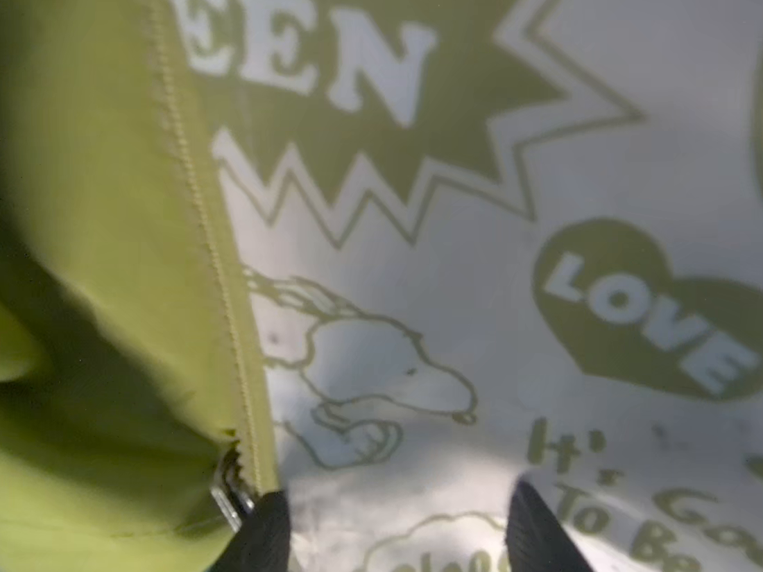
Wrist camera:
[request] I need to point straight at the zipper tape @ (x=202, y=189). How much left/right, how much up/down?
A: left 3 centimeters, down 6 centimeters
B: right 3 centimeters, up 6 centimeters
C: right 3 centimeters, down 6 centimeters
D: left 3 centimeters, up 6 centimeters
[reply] D
